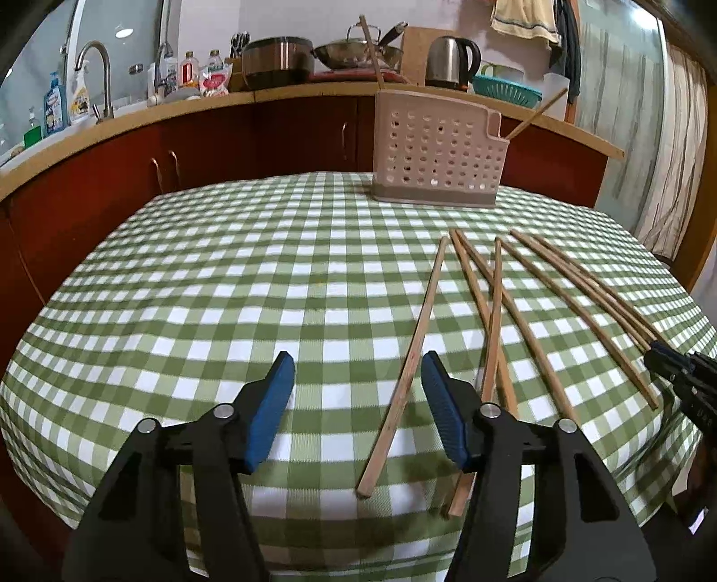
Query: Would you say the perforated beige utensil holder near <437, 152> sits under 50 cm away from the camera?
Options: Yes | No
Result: Yes
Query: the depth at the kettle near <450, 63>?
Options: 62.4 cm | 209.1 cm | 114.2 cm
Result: 62.4 cm
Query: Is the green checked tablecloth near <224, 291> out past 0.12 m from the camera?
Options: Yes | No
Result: Yes
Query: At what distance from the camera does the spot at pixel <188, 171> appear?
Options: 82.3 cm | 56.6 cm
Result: 56.6 cm
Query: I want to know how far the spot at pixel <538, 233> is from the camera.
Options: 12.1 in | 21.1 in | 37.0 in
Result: 12.1 in
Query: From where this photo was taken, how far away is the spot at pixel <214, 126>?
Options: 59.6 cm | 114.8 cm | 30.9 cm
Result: 59.6 cm
